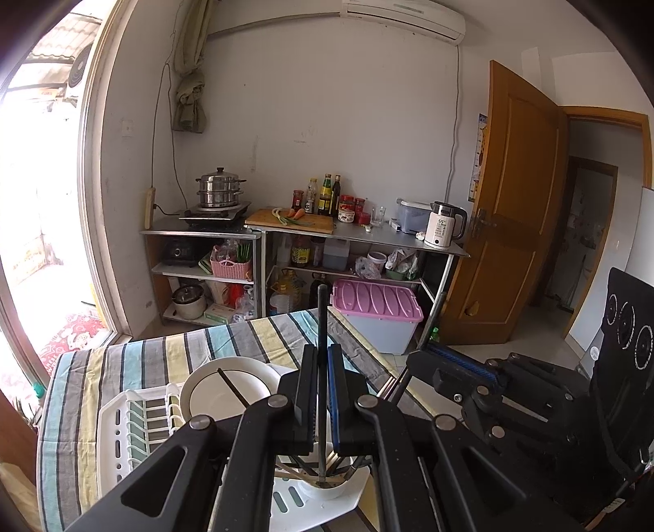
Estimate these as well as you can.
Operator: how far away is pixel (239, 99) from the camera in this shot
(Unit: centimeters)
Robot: Maybe 121.4 centimeters.
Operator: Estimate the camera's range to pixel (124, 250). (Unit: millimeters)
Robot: 1006 millimeters from the camera.
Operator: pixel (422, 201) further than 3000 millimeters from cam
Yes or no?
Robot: No.
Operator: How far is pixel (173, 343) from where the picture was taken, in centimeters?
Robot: The camera is 45.6 centimeters from pixel (173, 343).
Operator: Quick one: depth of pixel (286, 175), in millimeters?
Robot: Roughly 1470 millimeters.
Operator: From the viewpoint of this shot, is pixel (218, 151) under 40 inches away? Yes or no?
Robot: No.
